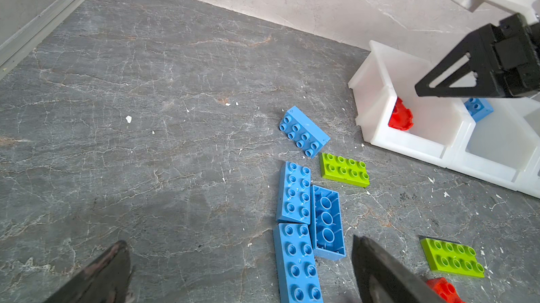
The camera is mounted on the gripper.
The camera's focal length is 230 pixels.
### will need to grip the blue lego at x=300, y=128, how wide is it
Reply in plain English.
Roughly 3.5 centimetres.

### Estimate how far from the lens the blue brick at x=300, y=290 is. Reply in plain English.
Looks like 19.5 centimetres.

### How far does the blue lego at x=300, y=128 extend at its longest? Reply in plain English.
About 6.3 centimetres, I think.

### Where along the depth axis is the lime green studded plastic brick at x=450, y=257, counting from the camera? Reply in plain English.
26.4 centimetres.

